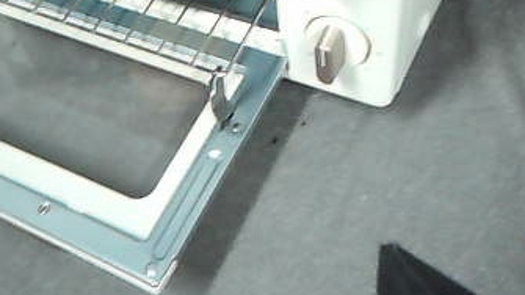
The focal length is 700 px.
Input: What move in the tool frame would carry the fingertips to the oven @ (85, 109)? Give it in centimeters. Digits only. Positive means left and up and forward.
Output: [6.4, -11.4, 35.6]
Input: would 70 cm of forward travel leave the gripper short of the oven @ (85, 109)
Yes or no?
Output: No.
